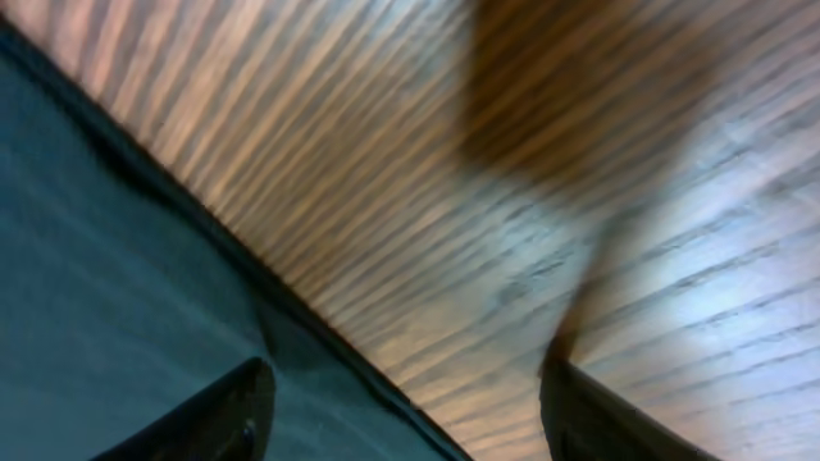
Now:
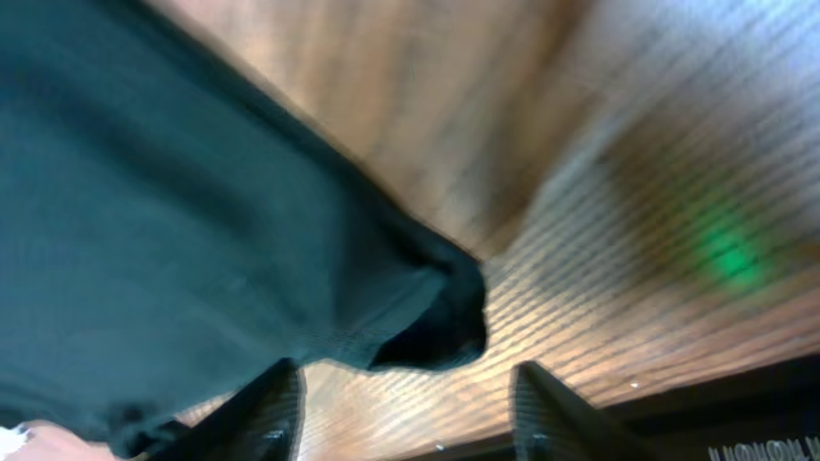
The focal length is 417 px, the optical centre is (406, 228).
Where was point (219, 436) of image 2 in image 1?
on the gripper
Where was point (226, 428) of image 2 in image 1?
on the gripper
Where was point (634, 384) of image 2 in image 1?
out of view
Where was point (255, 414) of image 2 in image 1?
on the gripper
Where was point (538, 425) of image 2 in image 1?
on the gripper
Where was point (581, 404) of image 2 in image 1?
on the gripper
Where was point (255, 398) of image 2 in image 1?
on the gripper
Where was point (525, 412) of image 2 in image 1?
on the gripper
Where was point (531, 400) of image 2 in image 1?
on the gripper
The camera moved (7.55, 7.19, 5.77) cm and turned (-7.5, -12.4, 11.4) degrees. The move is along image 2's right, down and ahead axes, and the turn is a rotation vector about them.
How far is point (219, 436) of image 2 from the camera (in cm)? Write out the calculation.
Same point in image 1: it moves with the camera, so can't triangulate
Depth by eye ≈ 5.9 cm
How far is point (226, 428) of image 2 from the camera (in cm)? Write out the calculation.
Same point in image 1: it moves with the camera, so can't triangulate
Depth by eye ≈ 6.1 cm
